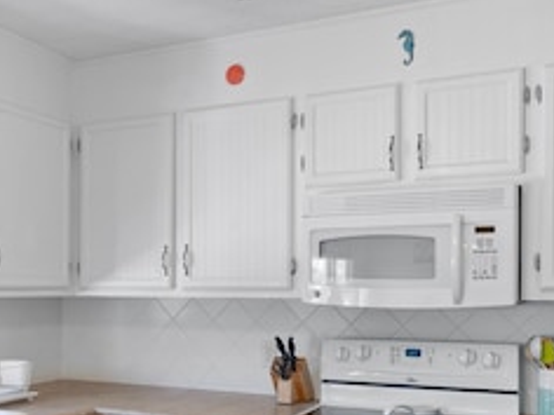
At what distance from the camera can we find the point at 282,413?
111 inches

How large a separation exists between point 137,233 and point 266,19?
103 cm

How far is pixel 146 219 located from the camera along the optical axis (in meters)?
3.29

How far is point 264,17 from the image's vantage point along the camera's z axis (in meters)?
3.08

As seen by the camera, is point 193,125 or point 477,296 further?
point 193,125

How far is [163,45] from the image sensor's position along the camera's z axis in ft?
11.0

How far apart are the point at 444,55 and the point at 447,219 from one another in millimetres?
630

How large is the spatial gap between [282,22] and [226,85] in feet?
1.12

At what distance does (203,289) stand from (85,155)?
864 millimetres

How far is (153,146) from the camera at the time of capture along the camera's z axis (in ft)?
10.9

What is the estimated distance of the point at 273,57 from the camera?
3.19 meters

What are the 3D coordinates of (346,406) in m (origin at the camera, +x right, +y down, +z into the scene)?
(0.27, 0.80, 2.99)

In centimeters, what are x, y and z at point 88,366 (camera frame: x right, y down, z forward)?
(-94, 79, 361)

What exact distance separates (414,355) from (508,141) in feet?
2.80

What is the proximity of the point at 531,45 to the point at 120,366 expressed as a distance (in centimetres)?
220

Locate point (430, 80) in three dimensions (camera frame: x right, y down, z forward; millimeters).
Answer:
(544, -445, 2920)

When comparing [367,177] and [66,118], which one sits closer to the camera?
[367,177]

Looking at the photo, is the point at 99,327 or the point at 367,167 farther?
the point at 99,327

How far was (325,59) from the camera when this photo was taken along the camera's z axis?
10.2 ft

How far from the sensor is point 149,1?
288 centimetres

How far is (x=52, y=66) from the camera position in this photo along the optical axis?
3.43m
